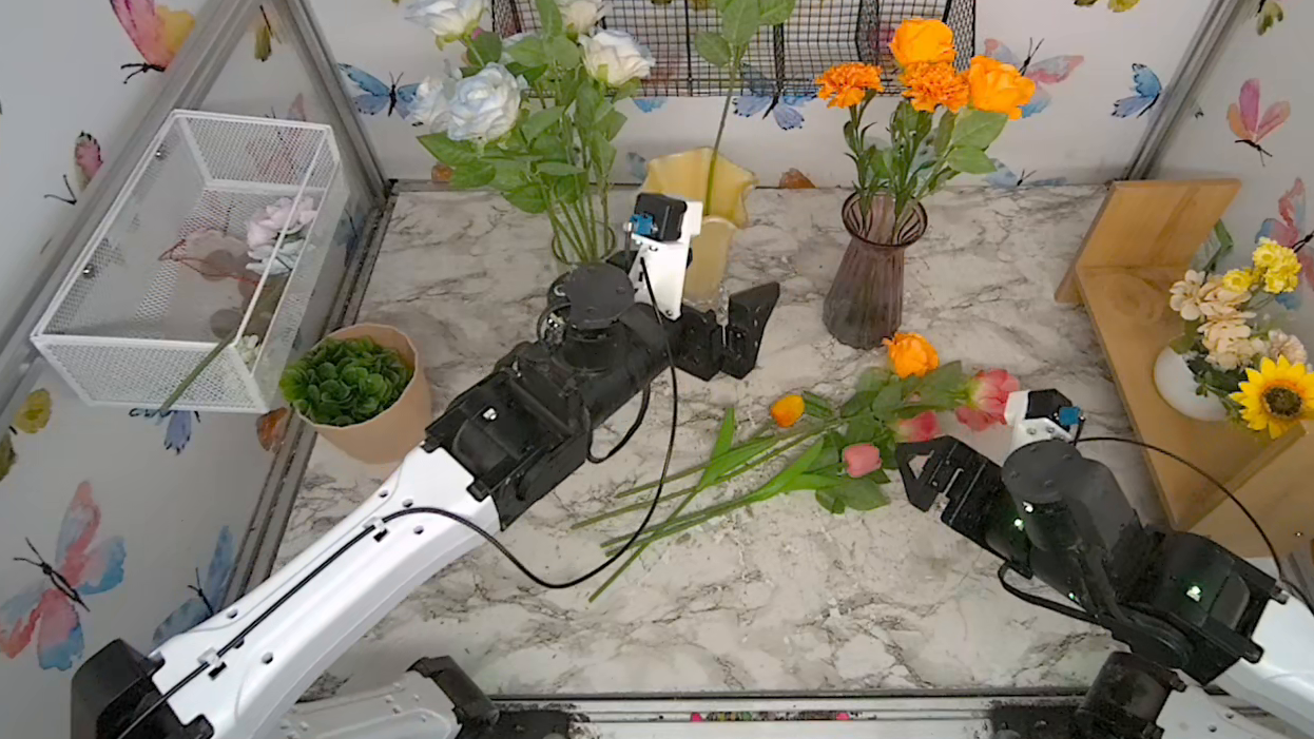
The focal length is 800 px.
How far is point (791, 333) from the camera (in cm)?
106.2
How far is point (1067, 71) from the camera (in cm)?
111.3
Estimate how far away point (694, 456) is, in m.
0.954
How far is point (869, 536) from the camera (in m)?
0.893
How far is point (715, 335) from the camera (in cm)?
61.1
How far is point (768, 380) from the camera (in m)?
1.024
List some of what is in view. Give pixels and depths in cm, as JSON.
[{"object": "orange flower front", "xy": [927, 85], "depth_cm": 81.9}, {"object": "orange artificial flower", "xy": [997, 91], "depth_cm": 81.4}, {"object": "small orange marigold flower", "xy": [844, 84], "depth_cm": 84.9}, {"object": "purple ribbed glass vase", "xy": [864, 298], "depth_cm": 99.7}, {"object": "potted green succulent plant", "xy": [364, 389], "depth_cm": 87.7}]
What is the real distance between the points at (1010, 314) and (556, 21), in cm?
70.8
